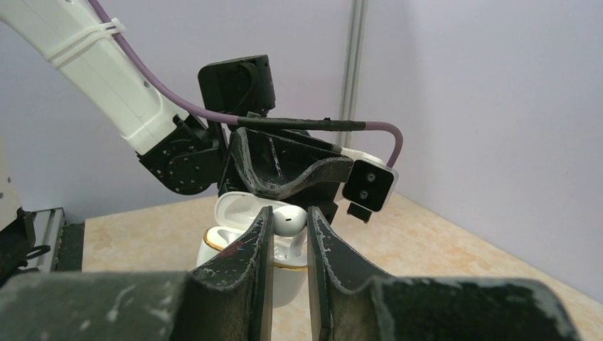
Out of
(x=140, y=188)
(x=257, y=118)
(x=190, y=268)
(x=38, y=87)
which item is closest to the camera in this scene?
(x=257, y=118)

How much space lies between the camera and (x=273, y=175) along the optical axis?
0.193 meters

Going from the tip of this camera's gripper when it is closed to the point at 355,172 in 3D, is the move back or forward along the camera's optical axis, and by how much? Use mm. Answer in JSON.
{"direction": "forward", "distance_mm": 143}

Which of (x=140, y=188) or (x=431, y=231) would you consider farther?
(x=140, y=188)

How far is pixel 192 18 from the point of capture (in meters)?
0.640

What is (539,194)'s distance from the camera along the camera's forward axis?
548mm

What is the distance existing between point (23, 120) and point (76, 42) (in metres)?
0.436

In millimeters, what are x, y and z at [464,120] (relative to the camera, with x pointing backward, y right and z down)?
(-646, 345, -110)

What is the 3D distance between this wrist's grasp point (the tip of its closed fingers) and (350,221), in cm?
54.7

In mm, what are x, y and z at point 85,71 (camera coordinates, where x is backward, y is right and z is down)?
(-268, -191, -89)

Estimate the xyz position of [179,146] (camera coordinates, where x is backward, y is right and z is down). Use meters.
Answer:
(-0.300, -0.120, -0.025)

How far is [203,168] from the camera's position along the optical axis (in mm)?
303

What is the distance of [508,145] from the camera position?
58.1 centimetres

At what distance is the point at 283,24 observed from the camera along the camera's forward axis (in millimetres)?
748

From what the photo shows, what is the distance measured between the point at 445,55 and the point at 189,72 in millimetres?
560

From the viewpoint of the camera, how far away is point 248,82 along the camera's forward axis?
0.285 metres

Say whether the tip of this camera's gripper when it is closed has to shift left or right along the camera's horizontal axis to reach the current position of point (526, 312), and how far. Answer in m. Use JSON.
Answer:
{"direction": "right", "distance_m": 0.028}

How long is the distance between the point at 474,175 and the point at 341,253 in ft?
2.157

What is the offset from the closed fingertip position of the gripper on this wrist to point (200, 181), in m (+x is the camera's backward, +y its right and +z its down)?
(-0.160, -0.098, -0.011)

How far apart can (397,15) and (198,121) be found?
2.095 feet

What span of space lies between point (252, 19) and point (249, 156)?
62.0 centimetres

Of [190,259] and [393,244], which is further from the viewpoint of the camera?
[393,244]

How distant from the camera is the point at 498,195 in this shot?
2.000 feet

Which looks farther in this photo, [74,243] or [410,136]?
[410,136]

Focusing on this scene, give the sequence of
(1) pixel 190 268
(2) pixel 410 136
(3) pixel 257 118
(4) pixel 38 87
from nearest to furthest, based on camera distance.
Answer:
(3) pixel 257 118 → (1) pixel 190 268 → (4) pixel 38 87 → (2) pixel 410 136

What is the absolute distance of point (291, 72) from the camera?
80.2 centimetres

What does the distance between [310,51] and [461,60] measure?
0.365 m
